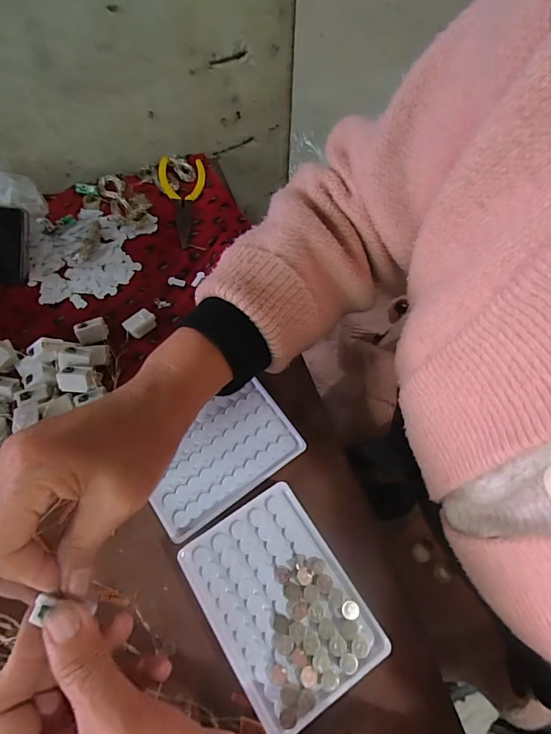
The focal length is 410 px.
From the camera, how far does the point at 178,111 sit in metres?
0.444

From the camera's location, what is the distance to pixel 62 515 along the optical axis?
211 mm

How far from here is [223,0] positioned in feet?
1.207

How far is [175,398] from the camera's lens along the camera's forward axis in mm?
239

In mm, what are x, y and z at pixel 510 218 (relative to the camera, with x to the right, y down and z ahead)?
(114, -73, 201)

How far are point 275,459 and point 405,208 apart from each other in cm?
21.8

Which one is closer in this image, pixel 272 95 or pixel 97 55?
pixel 97 55

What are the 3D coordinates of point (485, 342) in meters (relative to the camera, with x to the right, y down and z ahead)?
(0.112, -0.013, 0.222)

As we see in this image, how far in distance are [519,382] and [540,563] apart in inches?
3.60

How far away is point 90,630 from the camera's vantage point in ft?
0.658

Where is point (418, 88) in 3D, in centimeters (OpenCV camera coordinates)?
(8.6, -16.8, 24.4)

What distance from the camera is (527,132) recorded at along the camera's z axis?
0.180 meters

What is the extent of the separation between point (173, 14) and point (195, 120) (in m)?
0.105

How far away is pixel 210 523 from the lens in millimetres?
322

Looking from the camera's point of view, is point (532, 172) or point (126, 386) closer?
point (532, 172)

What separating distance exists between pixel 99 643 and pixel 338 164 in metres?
0.337

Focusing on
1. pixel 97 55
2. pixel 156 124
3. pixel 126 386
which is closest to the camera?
pixel 126 386

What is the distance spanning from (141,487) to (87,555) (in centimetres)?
4.7

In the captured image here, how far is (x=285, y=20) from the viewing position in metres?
0.412

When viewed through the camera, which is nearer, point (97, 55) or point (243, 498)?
point (243, 498)

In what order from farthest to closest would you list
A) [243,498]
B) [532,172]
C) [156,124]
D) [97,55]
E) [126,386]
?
1. [156,124]
2. [97,55]
3. [243,498]
4. [126,386]
5. [532,172]

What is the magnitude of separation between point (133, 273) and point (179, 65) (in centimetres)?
21.3

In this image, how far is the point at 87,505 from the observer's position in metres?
0.211
